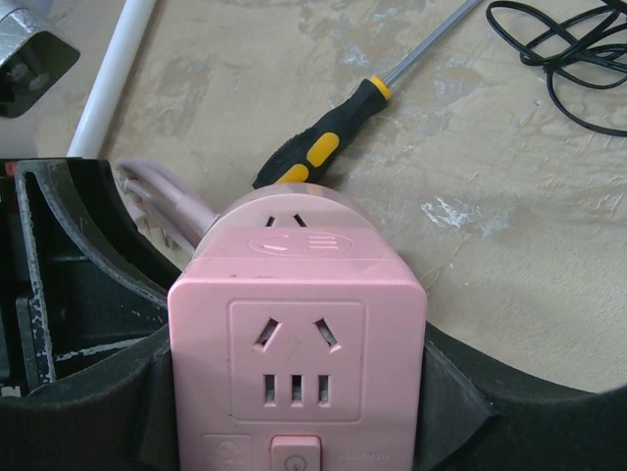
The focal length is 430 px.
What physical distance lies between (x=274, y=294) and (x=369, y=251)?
0.031 m

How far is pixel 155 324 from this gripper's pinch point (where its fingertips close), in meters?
0.067

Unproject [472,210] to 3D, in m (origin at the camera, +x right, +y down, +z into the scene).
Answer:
(0.082, -0.013, 0.221)

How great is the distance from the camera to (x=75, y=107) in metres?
0.477

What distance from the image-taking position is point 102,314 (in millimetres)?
170

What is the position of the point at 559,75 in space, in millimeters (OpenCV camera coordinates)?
(120, -78, 209)

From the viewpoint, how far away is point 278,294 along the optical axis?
9.2 cm

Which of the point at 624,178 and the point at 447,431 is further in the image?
the point at 624,178

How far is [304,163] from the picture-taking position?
252mm

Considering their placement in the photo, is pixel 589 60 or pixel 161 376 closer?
pixel 161 376

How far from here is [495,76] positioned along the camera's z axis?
0.772 feet

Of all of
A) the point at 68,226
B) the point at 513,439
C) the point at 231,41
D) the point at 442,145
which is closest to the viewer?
the point at 513,439

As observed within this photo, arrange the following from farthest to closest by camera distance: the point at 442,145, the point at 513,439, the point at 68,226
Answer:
the point at 442,145 → the point at 68,226 → the point at 513,439

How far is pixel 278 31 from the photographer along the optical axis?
13.24 inches

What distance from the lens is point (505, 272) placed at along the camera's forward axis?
8.05 inches

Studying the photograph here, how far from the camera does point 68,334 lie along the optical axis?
0.552 feet

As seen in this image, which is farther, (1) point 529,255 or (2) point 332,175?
(2) point 332,175

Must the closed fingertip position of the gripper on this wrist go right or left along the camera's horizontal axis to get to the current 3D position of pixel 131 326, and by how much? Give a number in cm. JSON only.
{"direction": "left", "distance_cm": 7.0}

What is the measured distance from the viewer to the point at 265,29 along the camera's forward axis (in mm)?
345

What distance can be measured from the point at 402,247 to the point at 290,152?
86 mm

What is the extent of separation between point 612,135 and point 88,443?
0.232 meters

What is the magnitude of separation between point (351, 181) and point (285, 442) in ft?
0.617

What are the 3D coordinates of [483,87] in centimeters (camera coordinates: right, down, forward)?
(9.4, -8.1, 23.7)

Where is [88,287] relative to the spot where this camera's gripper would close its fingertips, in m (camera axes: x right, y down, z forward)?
(-0.085, -0.007, 0.019)

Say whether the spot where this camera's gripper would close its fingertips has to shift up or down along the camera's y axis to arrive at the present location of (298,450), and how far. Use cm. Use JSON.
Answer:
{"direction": "down", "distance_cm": 2.0}

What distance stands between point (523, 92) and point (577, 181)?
0.057 metres

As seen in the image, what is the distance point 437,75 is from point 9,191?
22.5 cm
